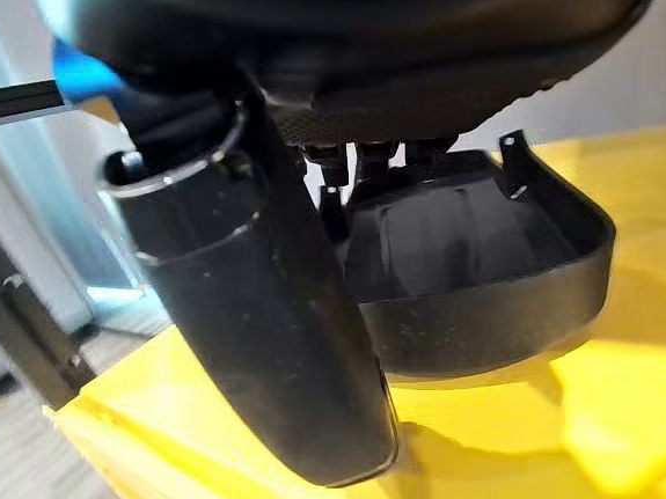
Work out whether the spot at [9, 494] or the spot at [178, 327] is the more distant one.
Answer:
spot at [9, 494]
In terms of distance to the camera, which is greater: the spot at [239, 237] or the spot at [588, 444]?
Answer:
spot at [588, 444]
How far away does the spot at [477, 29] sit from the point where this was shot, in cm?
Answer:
4.9
